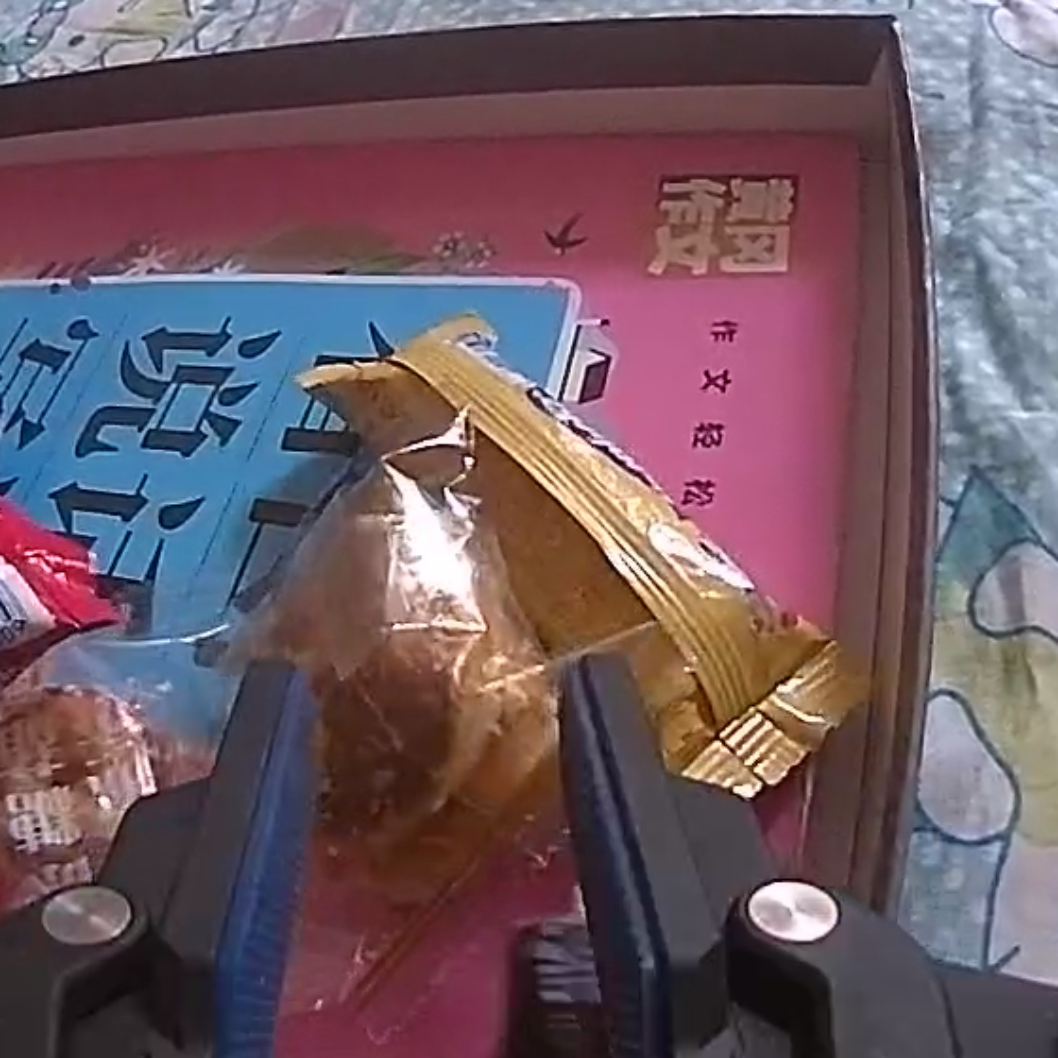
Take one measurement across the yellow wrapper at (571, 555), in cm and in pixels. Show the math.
True size ~ 2.7 cm
Endpoints: (524, 608), (641, 477)
Size in pixels = sqrt((641 - 524)**2 + (608 - 477)**2) = 176 px
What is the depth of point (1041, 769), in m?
0.151
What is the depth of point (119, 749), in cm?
15.6
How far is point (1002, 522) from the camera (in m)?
0.179
